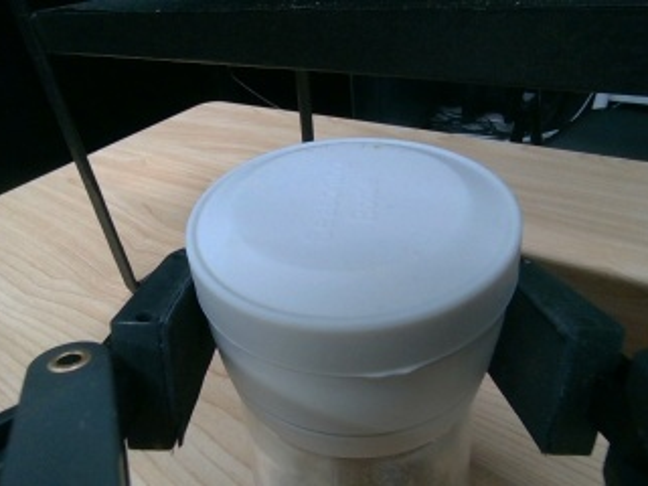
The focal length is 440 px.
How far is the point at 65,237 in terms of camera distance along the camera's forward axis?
0.275m

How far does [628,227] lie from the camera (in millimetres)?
241

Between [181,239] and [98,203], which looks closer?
[98,203]

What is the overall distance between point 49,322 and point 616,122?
1.098m

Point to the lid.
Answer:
(353, 233)

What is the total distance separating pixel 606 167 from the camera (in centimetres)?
29.7

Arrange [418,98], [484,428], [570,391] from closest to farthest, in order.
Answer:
[570,391] → [484,428] → [418,98]

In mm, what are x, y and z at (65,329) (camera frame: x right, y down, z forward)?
(-126, 42, 209)

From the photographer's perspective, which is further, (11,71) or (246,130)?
(11,71)

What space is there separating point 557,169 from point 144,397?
303mm

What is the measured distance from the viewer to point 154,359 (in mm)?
68

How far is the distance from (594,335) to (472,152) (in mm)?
281

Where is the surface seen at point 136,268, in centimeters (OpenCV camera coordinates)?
(-10.6, 1.4, 24.4)

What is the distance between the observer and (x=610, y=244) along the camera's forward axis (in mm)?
232

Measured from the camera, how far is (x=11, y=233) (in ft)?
0.927

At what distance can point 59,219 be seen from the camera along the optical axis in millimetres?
292

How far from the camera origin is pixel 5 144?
0.882 m

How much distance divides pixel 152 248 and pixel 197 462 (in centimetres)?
14.2
